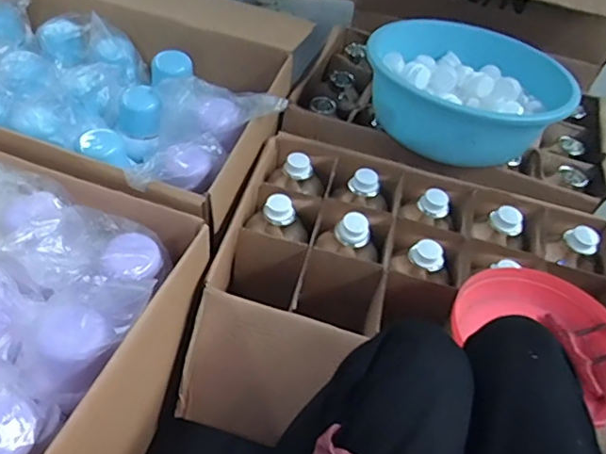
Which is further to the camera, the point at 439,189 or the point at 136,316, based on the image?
the point at 439,189

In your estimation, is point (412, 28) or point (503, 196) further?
point (412, 28)

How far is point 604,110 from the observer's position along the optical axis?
1.186 m

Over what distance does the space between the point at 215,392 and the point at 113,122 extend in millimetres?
541

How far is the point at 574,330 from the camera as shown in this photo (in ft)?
2.512

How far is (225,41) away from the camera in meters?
1.061

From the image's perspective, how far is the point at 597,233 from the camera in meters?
0.904

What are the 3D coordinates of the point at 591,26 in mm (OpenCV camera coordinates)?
(617, -430, 1213)

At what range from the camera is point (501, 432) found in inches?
18.62

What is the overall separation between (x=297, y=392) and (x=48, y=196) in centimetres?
42.6

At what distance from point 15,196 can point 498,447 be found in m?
0.644

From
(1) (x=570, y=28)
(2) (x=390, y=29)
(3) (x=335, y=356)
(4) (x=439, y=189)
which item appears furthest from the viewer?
(1) (x=570, y=28)

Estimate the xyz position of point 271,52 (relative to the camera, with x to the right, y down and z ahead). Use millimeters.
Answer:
(-62, -337, 1042)

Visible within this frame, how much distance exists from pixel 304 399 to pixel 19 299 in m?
0.384

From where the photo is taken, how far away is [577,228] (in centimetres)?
91.2

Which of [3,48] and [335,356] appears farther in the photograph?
[3,48]

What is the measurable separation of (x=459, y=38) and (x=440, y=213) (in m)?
0.406

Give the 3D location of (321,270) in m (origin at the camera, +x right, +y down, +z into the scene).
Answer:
(0.028, 0.068, 0.836)

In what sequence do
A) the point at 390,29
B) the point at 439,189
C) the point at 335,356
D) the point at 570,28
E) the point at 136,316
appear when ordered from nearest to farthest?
the point at 136,316 → the point at 335,356 → the point at 439,189 → the point at 390,29 → the point at 570,28

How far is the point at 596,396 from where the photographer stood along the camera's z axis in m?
0.701

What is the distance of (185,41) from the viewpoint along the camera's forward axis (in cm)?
109.2

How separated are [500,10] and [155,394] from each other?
1.109 m

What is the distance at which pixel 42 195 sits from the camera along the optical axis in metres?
0.703
